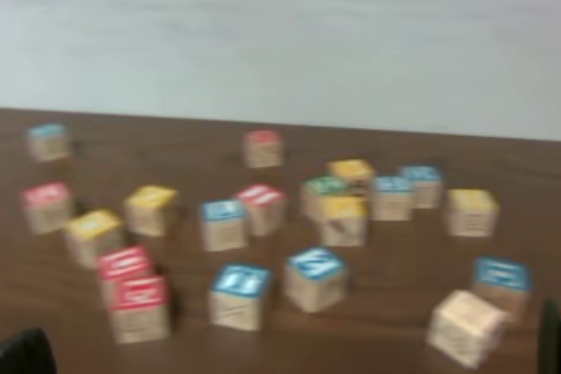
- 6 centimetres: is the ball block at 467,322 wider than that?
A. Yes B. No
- B. No
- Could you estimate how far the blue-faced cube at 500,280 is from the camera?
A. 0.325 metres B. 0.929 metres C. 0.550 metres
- A. 0.325 metres
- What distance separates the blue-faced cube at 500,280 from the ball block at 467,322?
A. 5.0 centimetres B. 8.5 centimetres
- A. 5.0 centimetres
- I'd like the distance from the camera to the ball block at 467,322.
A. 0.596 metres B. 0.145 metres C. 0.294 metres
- C. 0.294 metres
